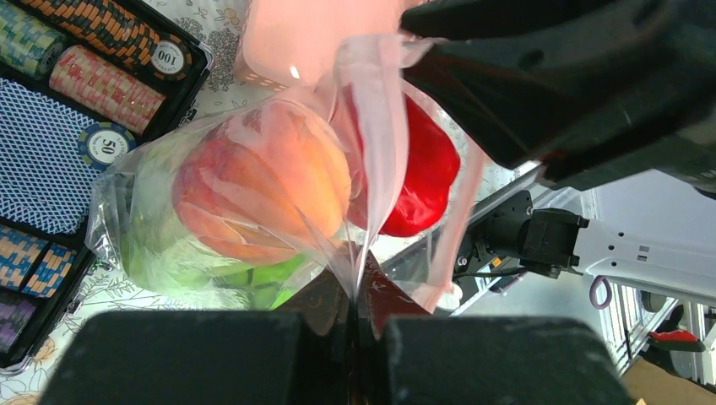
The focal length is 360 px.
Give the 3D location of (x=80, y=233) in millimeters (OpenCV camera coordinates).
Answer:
(-224, 22, 288)

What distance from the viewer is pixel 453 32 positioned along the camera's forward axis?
0.164 m

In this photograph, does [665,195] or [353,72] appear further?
[665,195]

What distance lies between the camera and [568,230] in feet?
1.470

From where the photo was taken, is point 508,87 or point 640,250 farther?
point 640,250

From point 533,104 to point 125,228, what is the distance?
30.4cm

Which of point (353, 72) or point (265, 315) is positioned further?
point (353, 72)

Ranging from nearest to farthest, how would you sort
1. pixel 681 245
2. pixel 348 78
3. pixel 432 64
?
pixel 348 78 → pixel 432 64 → pixel 681 245

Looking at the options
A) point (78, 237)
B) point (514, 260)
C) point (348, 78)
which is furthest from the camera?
point (514, 260)

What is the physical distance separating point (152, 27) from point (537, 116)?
1.030ft

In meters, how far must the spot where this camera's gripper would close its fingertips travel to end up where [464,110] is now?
0.076

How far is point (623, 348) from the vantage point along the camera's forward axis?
86.0 centimetres

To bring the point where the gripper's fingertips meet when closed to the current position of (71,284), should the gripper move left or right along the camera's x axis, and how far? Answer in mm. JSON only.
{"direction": "left", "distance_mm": 220}

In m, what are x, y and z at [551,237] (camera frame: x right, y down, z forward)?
(0.244, 0.040, 0.459)

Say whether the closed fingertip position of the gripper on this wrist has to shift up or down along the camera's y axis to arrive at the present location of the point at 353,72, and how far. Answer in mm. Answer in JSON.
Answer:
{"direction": "up", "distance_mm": 59}

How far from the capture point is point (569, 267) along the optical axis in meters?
0.438

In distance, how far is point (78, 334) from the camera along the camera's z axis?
3.3 cm

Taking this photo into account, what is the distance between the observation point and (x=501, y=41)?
123mm

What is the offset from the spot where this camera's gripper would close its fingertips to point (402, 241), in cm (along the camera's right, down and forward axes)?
(6.0, 2.9, 34.2)

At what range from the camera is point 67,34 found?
27.5 cm

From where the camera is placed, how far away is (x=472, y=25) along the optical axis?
6.13 inches

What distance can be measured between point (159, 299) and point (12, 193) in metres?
0.141

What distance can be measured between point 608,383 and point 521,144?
13.2 centimetres

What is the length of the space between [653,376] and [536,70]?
2.056 m

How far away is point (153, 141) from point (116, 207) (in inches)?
2.41

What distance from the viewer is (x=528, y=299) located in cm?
64.8

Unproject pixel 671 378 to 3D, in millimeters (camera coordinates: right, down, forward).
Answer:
(1302, 719, 1501)
